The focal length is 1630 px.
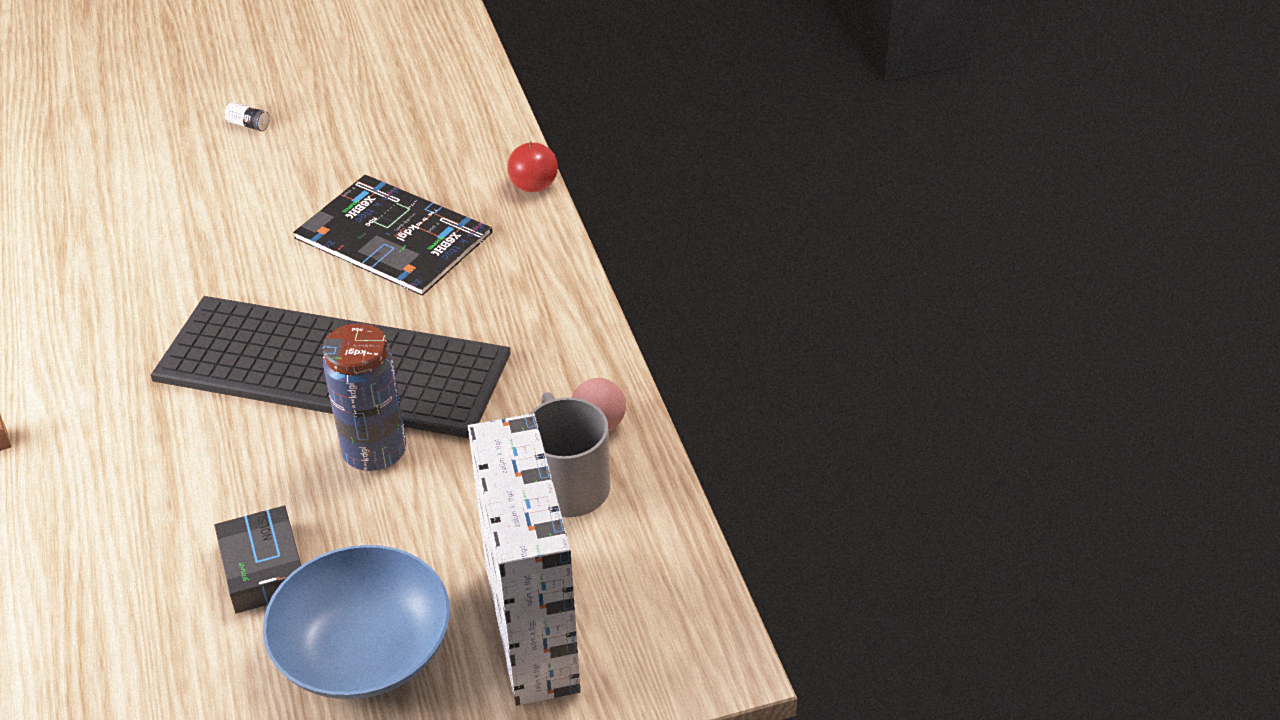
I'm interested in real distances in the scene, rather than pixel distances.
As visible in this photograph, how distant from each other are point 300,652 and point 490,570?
186 mm

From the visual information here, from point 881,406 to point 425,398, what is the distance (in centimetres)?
111.6

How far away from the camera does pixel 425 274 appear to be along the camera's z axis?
1842 mm

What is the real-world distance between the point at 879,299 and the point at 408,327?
1.217 metres

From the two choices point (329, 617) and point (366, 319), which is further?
point (366, 319)

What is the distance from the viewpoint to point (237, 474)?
1.639 meters

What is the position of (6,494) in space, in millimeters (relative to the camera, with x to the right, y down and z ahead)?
(-631, 134, 1625)

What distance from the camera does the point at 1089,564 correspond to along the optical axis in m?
2.383

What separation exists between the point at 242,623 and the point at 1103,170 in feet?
6.805

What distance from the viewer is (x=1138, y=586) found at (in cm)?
235.3

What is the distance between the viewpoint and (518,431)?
1402 millimetres

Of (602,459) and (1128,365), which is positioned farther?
(1128,365)

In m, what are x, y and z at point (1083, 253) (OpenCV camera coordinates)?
(0.785, -0.188, 2.888)

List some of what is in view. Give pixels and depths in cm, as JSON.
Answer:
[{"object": "jar", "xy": [364, 396], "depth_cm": 156.0}, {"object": "mug", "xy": [571, 437], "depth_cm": 162.6}]

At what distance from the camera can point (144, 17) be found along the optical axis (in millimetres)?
2259

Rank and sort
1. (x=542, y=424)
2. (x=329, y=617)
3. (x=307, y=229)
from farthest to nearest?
(x=307, y=229), (x=542, y=424), (x=329, y=617)

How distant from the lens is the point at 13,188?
1.984 m

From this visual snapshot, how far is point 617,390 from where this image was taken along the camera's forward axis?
5.408 feet
